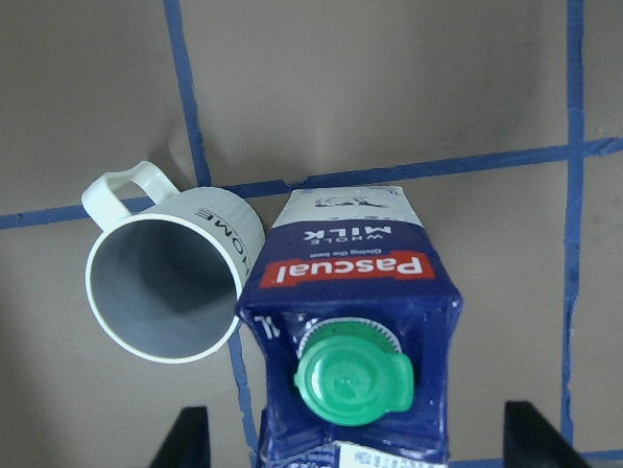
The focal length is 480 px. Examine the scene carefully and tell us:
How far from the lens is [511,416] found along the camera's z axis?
13.8 centimetres

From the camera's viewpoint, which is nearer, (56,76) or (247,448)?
(56,76)

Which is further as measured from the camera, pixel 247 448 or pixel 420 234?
pixel 247 448

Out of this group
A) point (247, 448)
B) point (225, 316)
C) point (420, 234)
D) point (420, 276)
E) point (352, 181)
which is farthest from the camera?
point (247, 448)

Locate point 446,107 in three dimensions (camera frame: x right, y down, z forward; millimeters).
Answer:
(86, -81, 307)

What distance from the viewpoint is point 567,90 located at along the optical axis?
299 millimetres

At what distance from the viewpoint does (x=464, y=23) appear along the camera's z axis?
11.51 inches

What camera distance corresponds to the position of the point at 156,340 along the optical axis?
0.908 ft

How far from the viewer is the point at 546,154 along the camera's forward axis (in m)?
0.310

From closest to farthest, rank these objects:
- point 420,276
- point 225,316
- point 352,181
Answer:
point 420,276, point 225,316, point 352,181

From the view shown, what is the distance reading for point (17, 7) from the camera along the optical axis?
31.1cm

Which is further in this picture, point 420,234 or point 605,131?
point 605,131

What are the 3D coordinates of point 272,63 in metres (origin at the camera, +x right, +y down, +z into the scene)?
(-0.025, -0.109, 0.308)

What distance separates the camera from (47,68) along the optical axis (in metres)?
0.320

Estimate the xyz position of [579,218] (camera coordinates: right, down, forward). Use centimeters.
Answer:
(18.0, -1.0, 32.0)

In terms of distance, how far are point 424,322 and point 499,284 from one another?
213 millimetres

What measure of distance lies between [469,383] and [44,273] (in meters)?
0.328

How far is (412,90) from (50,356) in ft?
1.105

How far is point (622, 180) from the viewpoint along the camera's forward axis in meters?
0.311

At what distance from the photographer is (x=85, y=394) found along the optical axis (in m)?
0.389

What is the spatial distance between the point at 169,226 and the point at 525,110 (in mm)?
248

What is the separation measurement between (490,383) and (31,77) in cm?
38.8

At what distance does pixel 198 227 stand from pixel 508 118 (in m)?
0.205
